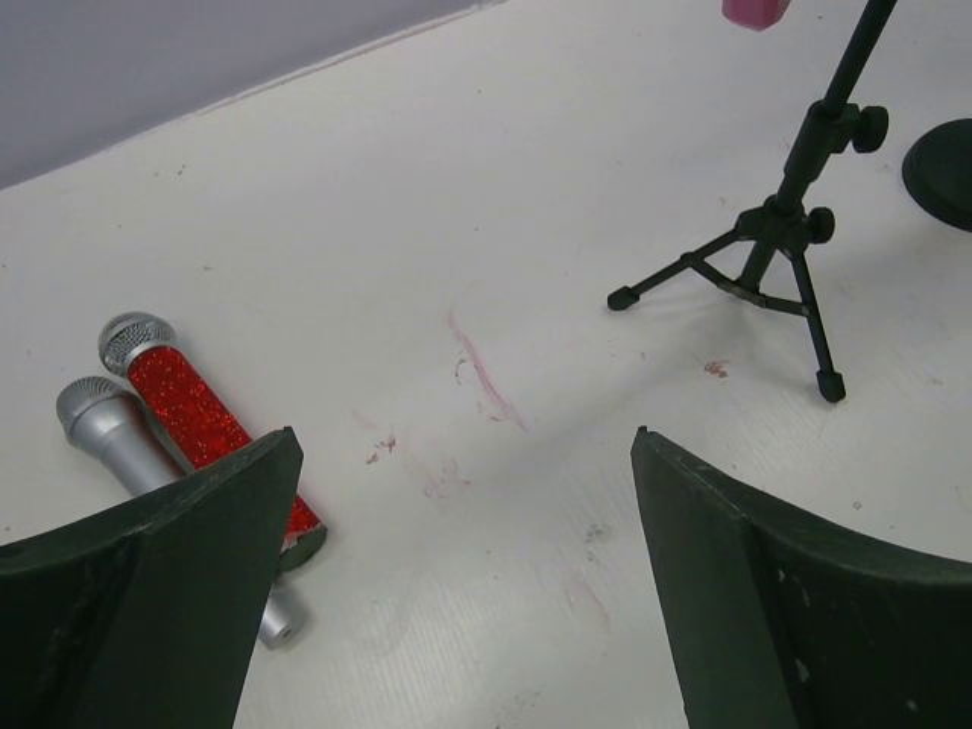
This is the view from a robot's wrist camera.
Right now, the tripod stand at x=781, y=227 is 28.1 cm from the gripper tips.
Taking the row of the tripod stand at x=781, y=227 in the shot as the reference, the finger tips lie below it.
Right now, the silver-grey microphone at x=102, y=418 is 35.0 cm from the gripper tips.
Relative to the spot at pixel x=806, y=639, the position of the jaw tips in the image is higher.
